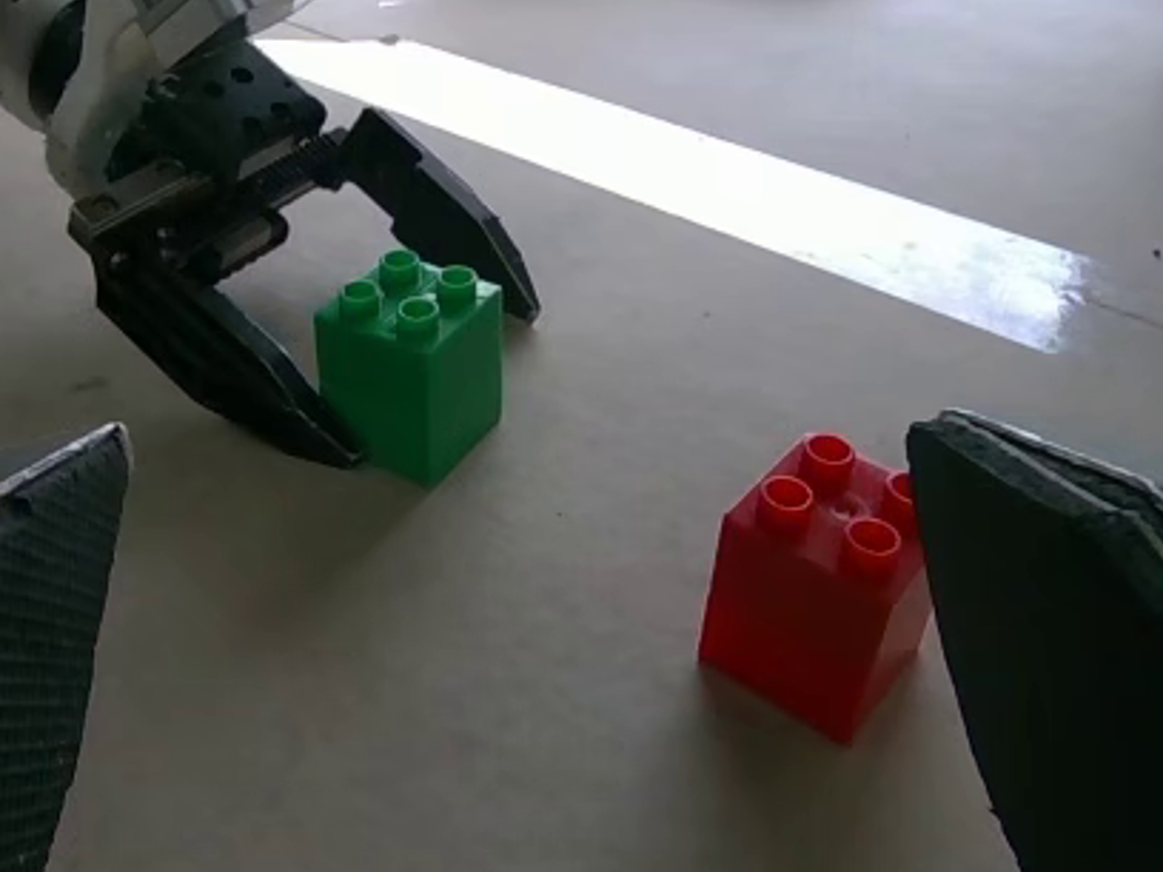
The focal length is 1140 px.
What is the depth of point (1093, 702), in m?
0.07
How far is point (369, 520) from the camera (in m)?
0.24
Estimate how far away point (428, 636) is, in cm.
21.7
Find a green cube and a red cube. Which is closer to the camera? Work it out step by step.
Green cube: pixel (406, 343), depth: about 24.1 cm
Red cube: pixel (819, 599), depth: about 18.8 cm
Depths: 18.8 < 24.1
Closer to the camera: red cube
